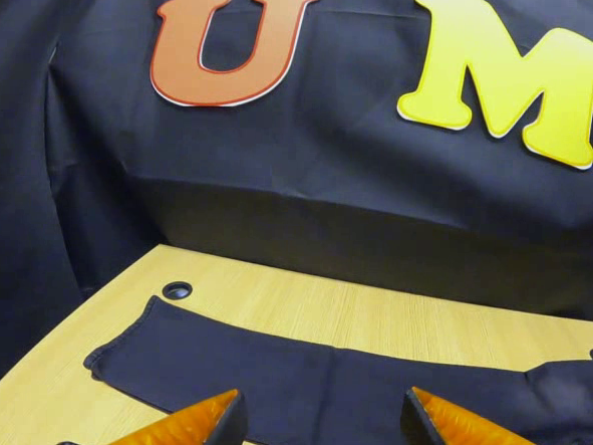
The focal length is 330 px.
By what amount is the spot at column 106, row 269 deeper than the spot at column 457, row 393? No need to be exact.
Estimated 38 centimetres.
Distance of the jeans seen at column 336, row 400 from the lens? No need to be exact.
Approximately 34 centimetres.
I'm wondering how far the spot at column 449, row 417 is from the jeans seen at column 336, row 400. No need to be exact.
Around 29 centimetres, point to point.
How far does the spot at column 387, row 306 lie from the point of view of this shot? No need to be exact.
Maybe 55 centimetres.
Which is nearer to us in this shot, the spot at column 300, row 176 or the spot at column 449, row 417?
The spot at column 449, row 417, by the look of it.
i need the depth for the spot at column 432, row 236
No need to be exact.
49 centimetres from the camera.
